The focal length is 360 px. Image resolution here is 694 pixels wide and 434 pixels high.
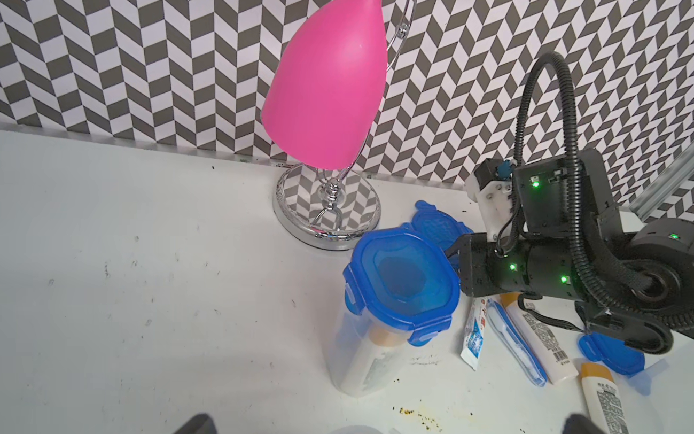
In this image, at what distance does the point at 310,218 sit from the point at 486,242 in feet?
0.70

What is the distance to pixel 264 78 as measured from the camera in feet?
1.59

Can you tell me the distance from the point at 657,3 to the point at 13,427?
831 millimetres

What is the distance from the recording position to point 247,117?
1.689 ft

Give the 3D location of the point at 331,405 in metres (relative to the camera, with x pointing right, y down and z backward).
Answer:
(-0.013, 0.165, -0.334)

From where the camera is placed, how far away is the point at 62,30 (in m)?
0.42

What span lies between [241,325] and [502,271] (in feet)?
0.90

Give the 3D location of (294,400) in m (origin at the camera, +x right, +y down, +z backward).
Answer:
(-0.047, 0.157, -0.329)

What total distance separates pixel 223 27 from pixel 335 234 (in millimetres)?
266

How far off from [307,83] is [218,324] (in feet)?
0.77

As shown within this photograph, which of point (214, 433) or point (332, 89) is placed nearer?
point (214, 433)

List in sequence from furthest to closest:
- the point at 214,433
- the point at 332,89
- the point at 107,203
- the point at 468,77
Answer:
the point at 468,77
the point at 107,203
the point at 332,89
the point at 214,433

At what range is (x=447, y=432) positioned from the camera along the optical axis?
0.34m

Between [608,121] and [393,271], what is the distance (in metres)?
0.58

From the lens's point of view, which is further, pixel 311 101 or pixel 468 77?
pixel 468 77

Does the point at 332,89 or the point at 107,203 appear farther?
the point at 107,203

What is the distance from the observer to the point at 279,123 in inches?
10.86

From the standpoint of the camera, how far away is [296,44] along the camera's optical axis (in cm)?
25.5

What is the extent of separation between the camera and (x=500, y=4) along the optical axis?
1.502 feet

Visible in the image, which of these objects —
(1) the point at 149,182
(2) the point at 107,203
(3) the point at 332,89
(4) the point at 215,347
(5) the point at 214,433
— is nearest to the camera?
(5) the point at 214,433

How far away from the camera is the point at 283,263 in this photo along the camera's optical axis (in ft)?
1.40

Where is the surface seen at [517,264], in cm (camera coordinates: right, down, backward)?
(17.6, 4.6, -35.5)

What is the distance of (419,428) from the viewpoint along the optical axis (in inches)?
13.31
